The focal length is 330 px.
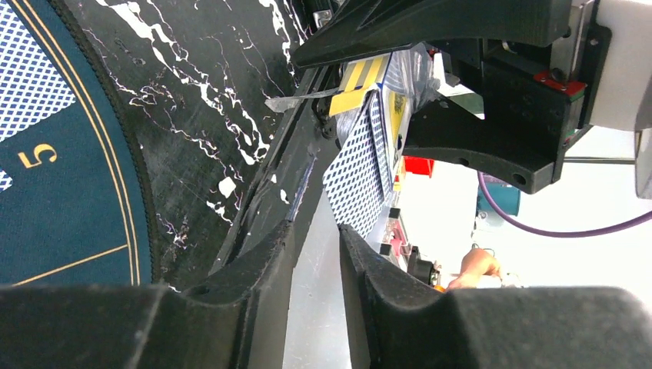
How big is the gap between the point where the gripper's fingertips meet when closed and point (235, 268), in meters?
0.063

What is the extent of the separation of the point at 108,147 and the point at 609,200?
351.1 cm

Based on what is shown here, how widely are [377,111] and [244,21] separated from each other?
24.7 cm

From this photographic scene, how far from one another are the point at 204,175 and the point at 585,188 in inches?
133.92

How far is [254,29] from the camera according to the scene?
0.338 meters

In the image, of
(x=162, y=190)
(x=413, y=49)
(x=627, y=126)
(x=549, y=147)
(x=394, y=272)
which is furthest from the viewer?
(x=162, y=190)

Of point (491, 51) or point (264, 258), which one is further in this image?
point (491, 51)

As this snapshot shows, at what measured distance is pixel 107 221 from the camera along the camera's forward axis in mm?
217

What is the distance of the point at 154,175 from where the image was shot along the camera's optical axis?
0.251 m

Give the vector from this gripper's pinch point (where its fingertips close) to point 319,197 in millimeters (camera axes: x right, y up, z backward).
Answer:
(2, 3, -355)

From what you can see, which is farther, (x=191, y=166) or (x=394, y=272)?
(x=191, y=166)

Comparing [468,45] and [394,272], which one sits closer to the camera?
[394,272]

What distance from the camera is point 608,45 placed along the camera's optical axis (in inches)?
4.84

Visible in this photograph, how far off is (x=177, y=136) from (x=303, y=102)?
0.694 ft

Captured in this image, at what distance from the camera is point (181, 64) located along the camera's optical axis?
264mm

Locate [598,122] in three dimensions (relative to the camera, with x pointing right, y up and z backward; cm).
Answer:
(12.4, 2.9, -14.6)

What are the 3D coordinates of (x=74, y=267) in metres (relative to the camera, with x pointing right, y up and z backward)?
(-0.151, -0.049, -0.201)

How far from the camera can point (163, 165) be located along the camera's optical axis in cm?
25.7

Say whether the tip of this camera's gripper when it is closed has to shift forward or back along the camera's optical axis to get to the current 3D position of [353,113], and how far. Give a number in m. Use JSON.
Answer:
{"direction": "back", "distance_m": 0.021}

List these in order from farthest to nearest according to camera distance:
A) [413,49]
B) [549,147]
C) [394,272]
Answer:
[413,49]
[549,147]
[394,272]

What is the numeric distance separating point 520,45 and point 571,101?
0.036 meters

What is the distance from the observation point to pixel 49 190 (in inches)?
7.32

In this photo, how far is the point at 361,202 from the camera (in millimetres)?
142

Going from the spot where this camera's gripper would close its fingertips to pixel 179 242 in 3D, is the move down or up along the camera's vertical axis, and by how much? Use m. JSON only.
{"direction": "down", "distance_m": 0.028}

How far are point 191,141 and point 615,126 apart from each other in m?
0.273

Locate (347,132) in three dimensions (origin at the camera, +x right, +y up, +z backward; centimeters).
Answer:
(1.1, 2.1, -12.6)

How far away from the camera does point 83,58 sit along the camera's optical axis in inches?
7.70
